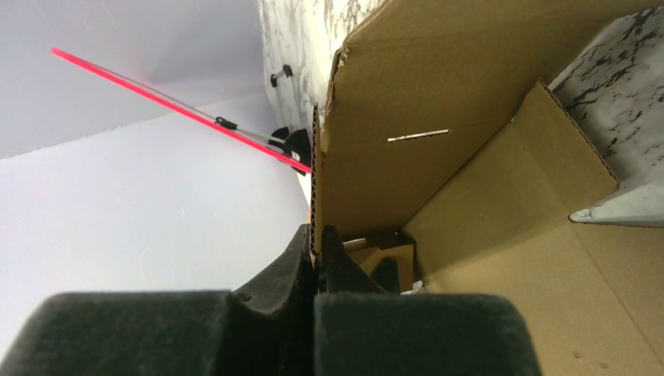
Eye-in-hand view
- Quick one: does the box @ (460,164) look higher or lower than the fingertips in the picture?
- higher
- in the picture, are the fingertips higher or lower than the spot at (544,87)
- lower
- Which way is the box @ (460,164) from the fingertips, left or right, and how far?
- 7.4 cm right
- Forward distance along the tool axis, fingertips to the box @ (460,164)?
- ~4.8 cm
